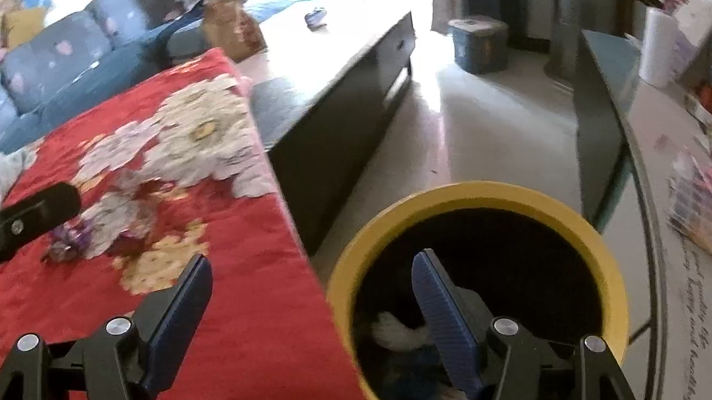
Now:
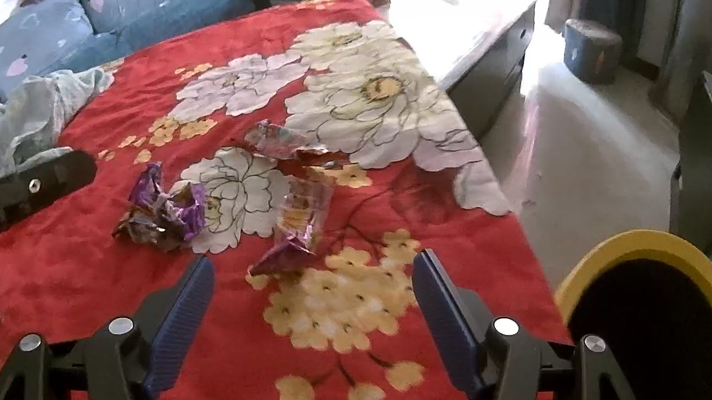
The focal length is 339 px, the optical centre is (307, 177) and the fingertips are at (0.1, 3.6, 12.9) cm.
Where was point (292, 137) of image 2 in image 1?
[141, 176]
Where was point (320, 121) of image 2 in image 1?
[162, 163]
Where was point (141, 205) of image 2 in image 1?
[57, 238]
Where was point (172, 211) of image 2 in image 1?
[73, 235]
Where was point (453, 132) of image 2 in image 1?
[241, 150]
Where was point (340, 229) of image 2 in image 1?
[163, 226]
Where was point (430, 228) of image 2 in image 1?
[214, 214]
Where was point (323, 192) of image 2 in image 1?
[156, 206]
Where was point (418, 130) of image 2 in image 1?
[218, 154]
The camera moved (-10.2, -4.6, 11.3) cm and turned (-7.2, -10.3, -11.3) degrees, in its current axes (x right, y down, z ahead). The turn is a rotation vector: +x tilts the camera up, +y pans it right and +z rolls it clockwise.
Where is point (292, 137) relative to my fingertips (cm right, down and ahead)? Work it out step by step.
Same point in image 1: (141, 176)
Lens distortion: too large to triangulate
Estimated depth ≈ 24.7 cm
Right of the camera = (x − centre x) × depth / focal length = (292 − 307) × 24.7 / 339 = -1.1 cm
Down from the camera = (y − centre y) × depth / focal length = (137 − 177) × 24.7 / 339 = -2.9 cm
From the fingertips = (right, down, depth) − fingertips = (-1.1, -2.9, 24.7) − (0.1, 3.6, 12.9) = (-1.2, -6.5, 11.8) cm
Between the fingers? no
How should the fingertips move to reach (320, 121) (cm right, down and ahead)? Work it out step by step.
Same point in image 1: (162, 163)
Lens distortion: too large to triangulate
Estimated depth ≈ 27.9 cm
Right of the camera = (x − centre x) × depth / focal length = (320 − 307) × 27.9 / 339 = 1.1 cm
Down from the camera = (y − centre y) × depth / focal length = (121 − 177) × 27.9 / 339 = -4.6 cm
From the fingertips = (right, down, depth) − fingertips = (1.1, -4.6, 27.9) − (0.1, 3.6, 12.9) = (1.0, -8.2, 15.0) cm
Between the fingers? no
